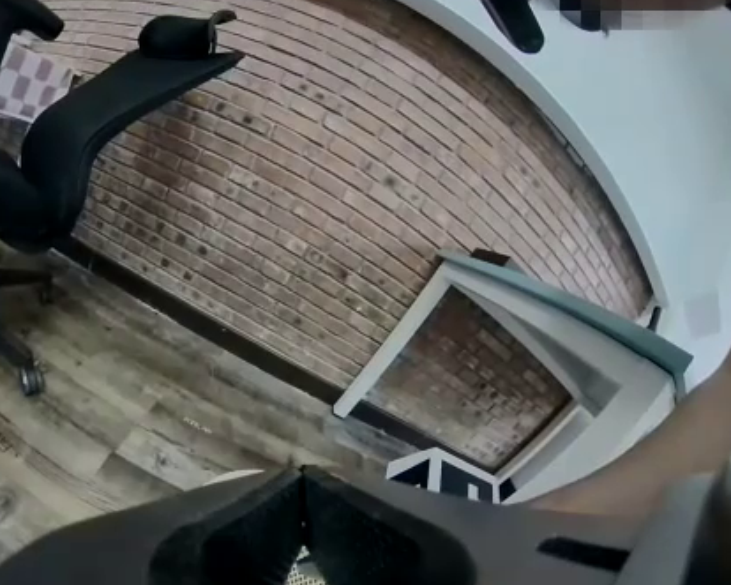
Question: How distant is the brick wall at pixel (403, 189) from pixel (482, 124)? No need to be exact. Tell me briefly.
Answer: Close to 396 mm.

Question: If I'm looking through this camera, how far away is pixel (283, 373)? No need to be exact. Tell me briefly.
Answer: 994 mm, roughly.

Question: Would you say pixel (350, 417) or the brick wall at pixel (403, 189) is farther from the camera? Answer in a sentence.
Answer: The more distant is pixel (350, 417).

